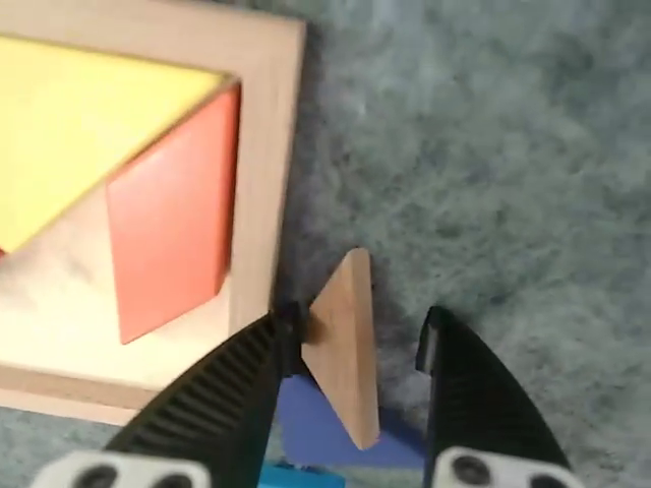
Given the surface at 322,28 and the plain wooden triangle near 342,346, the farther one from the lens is the plain wooden triangle near 342,346.
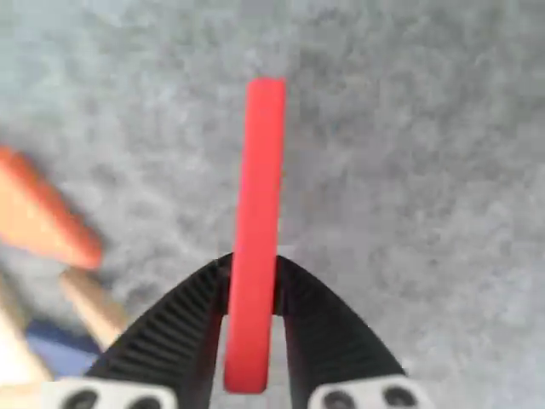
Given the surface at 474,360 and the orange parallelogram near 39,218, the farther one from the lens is the surface at 474,360.
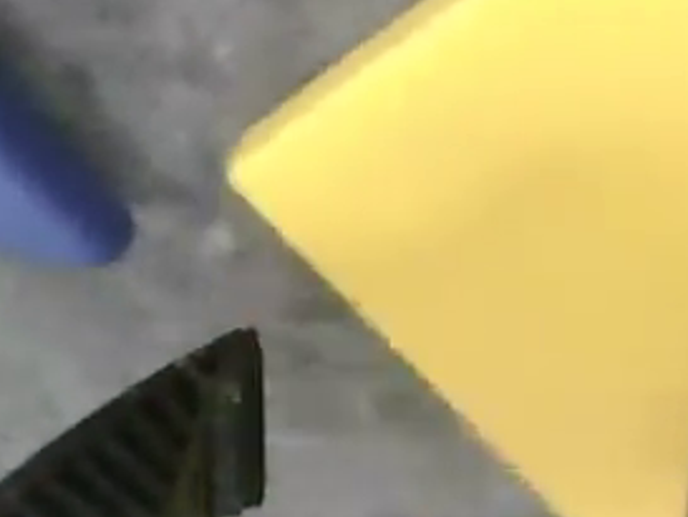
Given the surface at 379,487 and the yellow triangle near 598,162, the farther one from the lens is the surface at 379,487.
